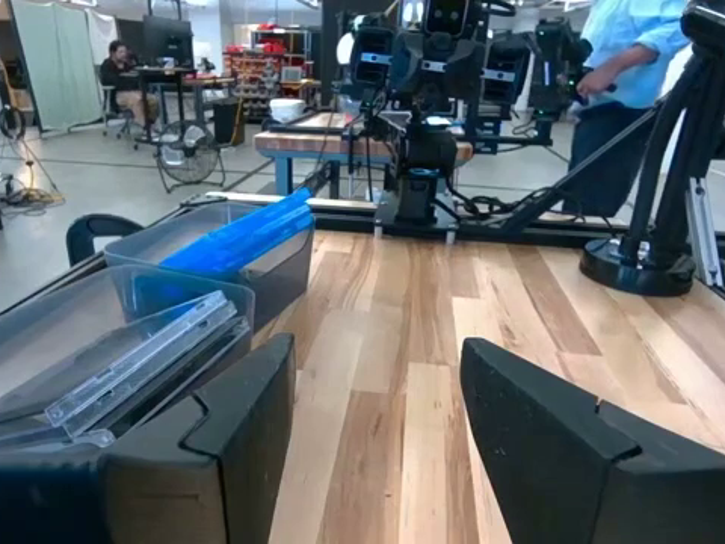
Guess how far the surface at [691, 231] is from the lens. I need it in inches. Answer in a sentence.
It's roughly 22.6 inches from the lens.

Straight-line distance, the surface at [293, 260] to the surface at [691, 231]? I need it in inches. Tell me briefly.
Somewhere around 17.9 inches.

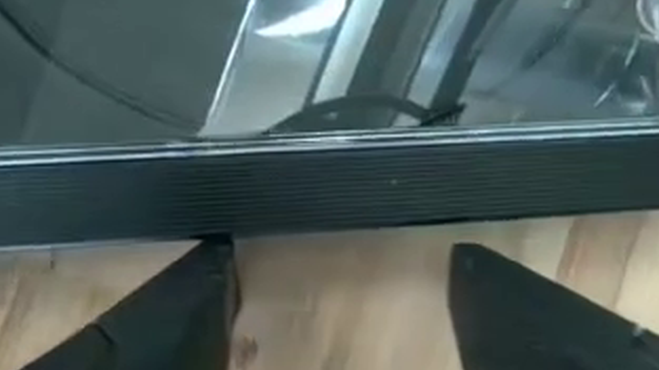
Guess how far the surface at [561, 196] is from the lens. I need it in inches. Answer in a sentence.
It's roughly 4.0 inches from the lens.

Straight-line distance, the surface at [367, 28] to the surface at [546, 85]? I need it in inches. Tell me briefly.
Somewhere around 1.2 inches.

